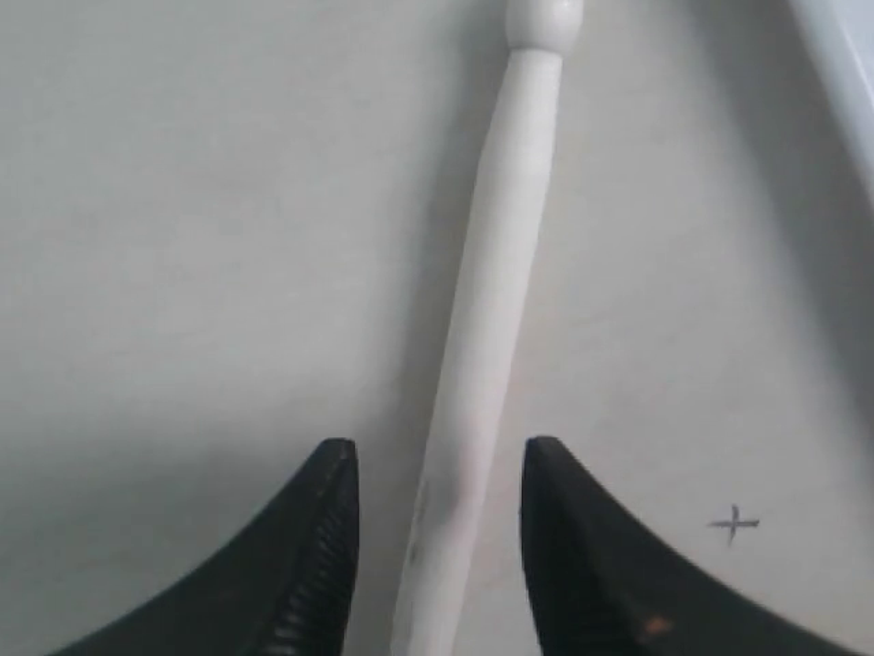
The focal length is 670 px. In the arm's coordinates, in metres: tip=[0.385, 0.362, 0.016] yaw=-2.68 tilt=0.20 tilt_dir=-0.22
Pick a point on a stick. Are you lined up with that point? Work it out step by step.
Stick: at (497, 299)
Where the gripper would land: (457, 437)
Gap right in the picture ≈ 0.007 m
Gap up in the picture ≈ 0.029 m
Picture right, in the arm's axes = (cos(yaw), sin(yaw)) = (cos(-2.68), sin(-2.68)) = (-0.895, -0.445)
Picture up, in the arm's axes = (-sin(yaw), cos(yaw)) = (0.445, -0.895)
Move = gap right * picture right + gap up * picture up = 0.007 * (-0.895, -0.445) + 0.029 * (0.445, -0.895) = (0.007, -0.029) m
Goal = tip + move = (0.385, 0.362) + (0.007, -0.029) = (0.392, 0.333) m
Length of the move = sqrt(0.007^2 + (-0.029)^2) = 0.030 m
Lined up (within 0.02 m)? 0.030 >= 0.02, so no
